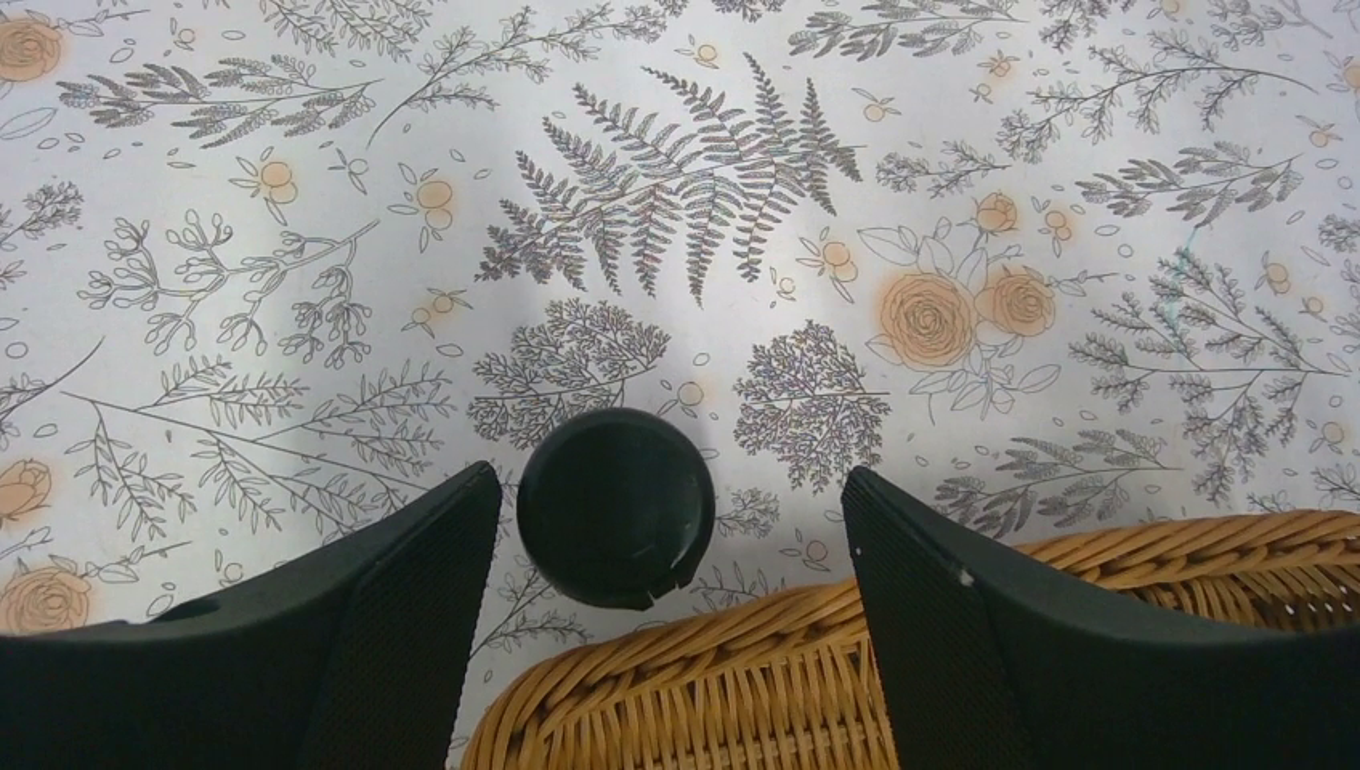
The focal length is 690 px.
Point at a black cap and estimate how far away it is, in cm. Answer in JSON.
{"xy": [616, 485], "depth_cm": 14.0}
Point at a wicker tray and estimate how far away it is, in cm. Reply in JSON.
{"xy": [738, 688], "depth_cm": 22.8}
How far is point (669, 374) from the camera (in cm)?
25.4
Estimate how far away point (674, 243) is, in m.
0.265
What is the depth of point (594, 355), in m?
0.252
